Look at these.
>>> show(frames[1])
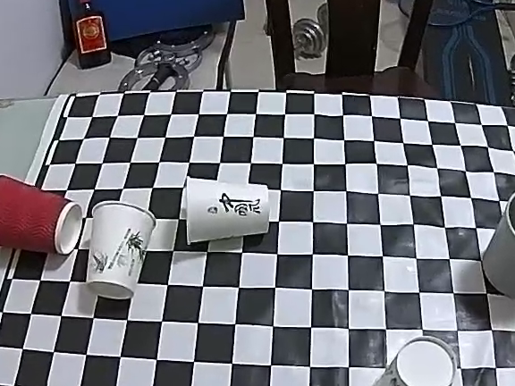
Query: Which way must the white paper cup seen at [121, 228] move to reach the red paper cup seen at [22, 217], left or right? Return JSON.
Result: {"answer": "left"}
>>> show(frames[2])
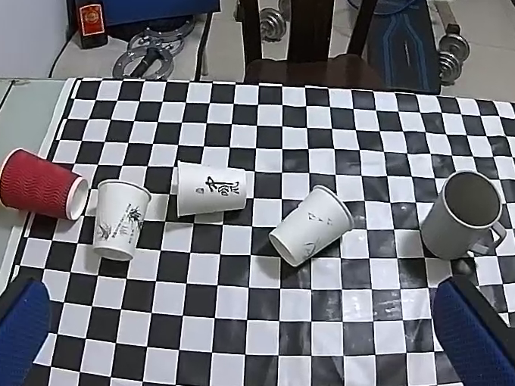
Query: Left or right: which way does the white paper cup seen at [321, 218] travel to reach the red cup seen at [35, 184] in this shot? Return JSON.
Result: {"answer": "left"}
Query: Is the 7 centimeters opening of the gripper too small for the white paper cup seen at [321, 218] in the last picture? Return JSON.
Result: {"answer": false}
